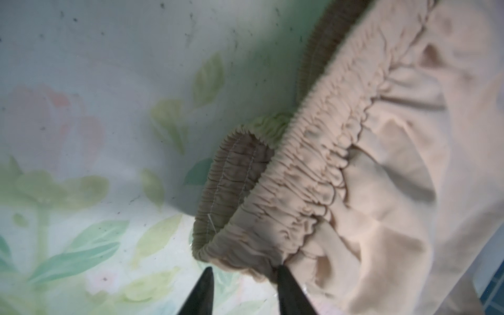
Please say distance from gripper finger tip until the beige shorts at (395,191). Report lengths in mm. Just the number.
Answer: 91
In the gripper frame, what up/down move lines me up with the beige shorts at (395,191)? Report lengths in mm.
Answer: up by 36
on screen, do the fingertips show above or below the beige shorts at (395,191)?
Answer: below
